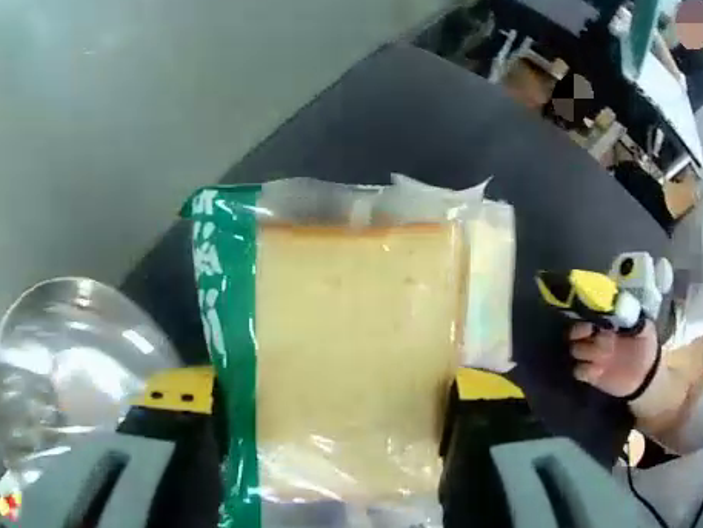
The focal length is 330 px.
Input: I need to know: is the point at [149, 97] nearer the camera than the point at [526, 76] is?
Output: Yes.
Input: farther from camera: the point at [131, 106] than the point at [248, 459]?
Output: Yes.
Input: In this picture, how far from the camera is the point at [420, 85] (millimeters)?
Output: 448 millimeters.
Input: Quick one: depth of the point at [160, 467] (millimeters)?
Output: 53 millimeters.
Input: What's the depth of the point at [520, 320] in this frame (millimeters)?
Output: 341 millimeters.
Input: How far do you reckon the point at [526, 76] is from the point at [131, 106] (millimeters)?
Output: 2037 millimeters.
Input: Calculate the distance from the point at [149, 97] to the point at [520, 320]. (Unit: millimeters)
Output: 451 millimeters.
